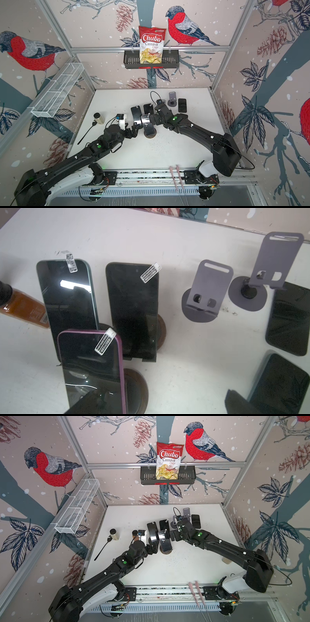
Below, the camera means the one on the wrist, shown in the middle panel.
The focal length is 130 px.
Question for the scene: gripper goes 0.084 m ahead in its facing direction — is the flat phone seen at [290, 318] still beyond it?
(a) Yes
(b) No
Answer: a
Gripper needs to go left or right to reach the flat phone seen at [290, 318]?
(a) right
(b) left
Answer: a
